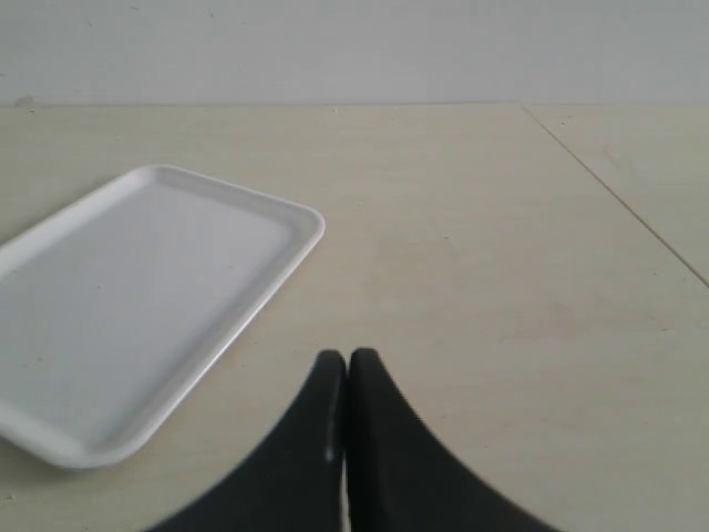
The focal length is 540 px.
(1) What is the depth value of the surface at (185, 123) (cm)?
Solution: approx. 59.5cm
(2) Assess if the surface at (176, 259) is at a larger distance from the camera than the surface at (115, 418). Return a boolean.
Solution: true
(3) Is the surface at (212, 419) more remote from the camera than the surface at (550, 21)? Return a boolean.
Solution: false
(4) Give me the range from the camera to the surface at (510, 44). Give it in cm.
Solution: approx. 65.0cm
